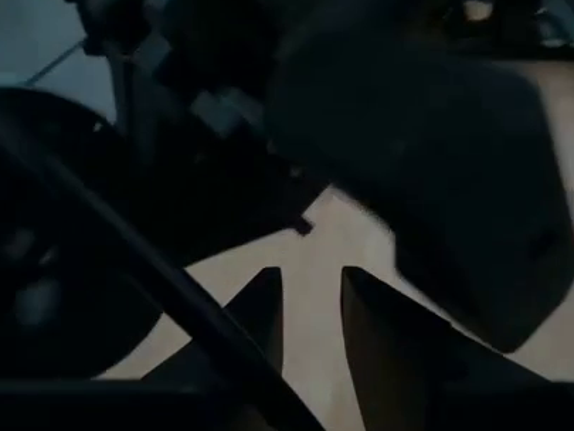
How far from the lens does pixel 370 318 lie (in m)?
0.083

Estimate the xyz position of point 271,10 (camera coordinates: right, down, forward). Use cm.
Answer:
(-0.4, -4.8, 10.7)

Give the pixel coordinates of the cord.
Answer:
(138, 257)

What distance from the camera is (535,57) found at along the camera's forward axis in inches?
22.13

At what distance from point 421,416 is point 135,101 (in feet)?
0.333

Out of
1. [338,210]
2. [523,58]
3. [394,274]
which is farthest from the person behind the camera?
[523,58]

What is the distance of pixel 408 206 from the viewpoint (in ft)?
0.226

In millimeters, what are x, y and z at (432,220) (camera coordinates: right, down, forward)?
(22, 1, 70)

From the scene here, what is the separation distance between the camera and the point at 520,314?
83 millimetres

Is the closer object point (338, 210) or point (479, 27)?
point (338, 210)

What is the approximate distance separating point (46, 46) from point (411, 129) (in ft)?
11.005

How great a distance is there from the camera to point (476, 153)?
67 mm

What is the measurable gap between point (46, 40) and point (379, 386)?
343.5 centimetres

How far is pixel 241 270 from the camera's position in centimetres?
38.8

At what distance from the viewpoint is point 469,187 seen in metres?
0.069

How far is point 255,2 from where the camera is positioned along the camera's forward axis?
0.109 metres

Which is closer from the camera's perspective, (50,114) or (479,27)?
(50,114)

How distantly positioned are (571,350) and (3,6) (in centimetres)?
440.6
